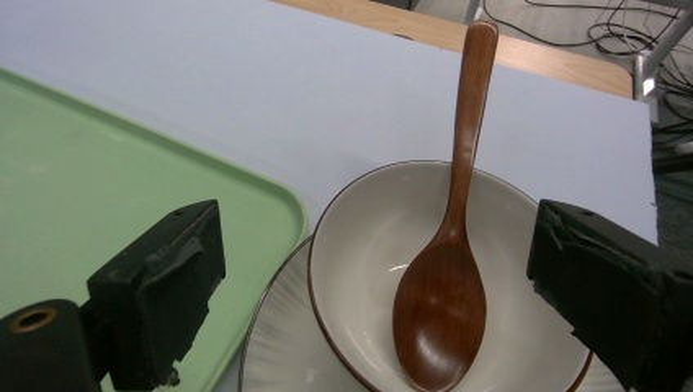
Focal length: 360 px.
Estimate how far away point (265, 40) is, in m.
0.369
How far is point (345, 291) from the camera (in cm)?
17.9
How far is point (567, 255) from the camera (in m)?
0.080
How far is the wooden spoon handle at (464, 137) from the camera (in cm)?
18.8
